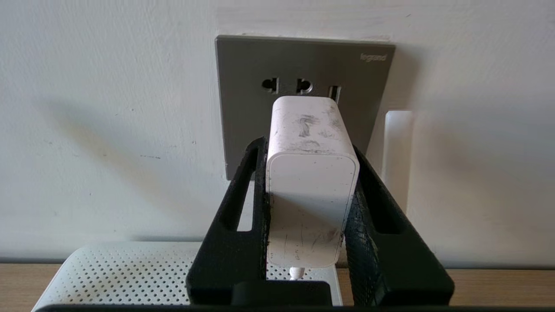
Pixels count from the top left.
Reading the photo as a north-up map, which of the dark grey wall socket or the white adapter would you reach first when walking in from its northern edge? the dark grey wall socket
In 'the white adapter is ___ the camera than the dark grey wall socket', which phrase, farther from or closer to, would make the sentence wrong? farther from
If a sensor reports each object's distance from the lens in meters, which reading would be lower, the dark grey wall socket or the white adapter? the white adapter
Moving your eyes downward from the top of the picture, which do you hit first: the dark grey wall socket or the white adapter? the dark grey wall socket
